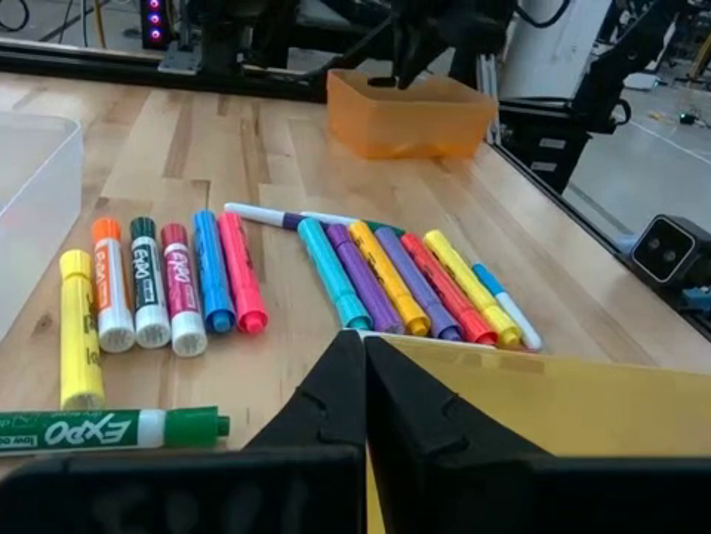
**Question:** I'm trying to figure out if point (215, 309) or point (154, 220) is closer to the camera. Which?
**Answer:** point (215, 309)

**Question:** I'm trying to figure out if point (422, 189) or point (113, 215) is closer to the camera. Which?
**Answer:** point (113, 215)

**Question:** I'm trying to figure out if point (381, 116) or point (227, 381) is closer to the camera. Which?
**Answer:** point (227, 381)

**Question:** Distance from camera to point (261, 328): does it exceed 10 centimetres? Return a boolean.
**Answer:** true

